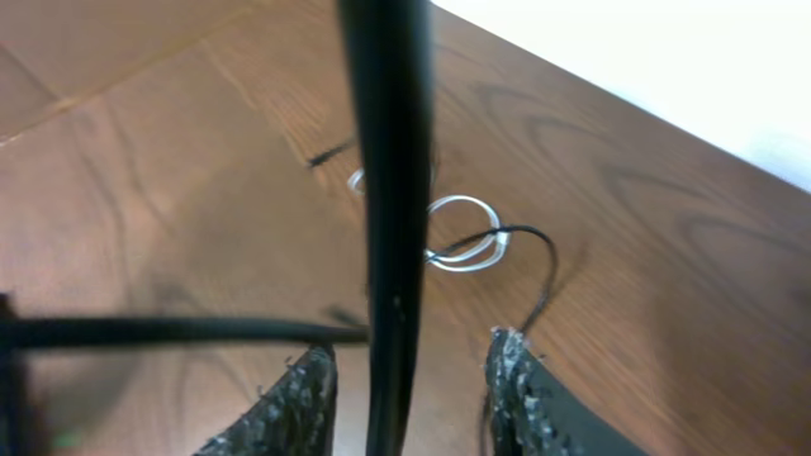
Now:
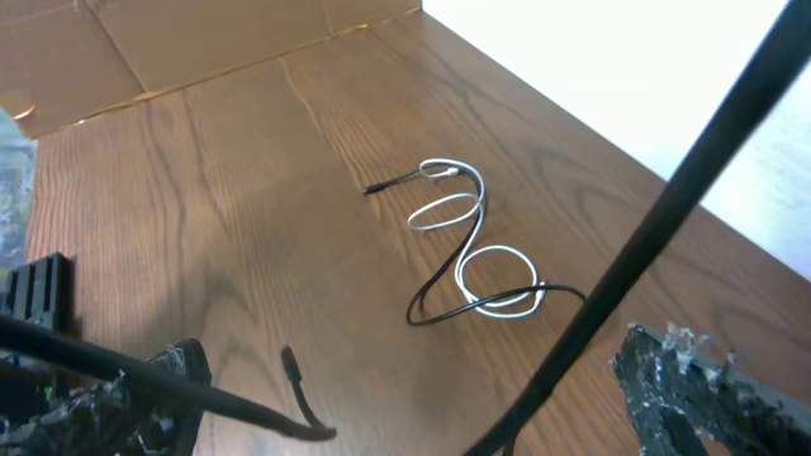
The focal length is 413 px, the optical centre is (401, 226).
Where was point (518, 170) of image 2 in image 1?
[467, 114]
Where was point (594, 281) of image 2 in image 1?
[556, 215]
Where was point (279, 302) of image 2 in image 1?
[234, 297]
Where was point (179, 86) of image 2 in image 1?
[98, 88]
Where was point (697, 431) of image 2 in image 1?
on the gripper
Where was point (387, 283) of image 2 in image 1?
[344, 256]
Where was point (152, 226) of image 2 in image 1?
[90, 242]
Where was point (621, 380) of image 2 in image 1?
on the gripper
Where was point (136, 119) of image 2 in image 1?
[56, 131]
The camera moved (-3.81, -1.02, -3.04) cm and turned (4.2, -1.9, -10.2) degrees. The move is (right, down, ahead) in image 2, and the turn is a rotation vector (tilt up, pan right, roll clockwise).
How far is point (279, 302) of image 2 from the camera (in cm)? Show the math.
Same point in image 1: (234, 297)
Lens distortion: small
Corrected for the turn = (234, 297) rotated by (-4.2, 1.9, 10.2) degrees = (235, 298)
Shift in x = 235 − 279 = -44 px
Pixels from centre = 235 − 401 = -166 px
Depth = (focal length × move right − pixels from centre × move ahead) / shift = (413 × (-3.81) − (-166) × (-3.04)) / (-44) = (-1573.53 − 504.64) / (-44) = -2078.17 / (-44) = 47.2 cm
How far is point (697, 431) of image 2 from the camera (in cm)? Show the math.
Same point in image 1: it moves with the camera, so can't triangulate
Depth by eye ≈ 7.2 cm
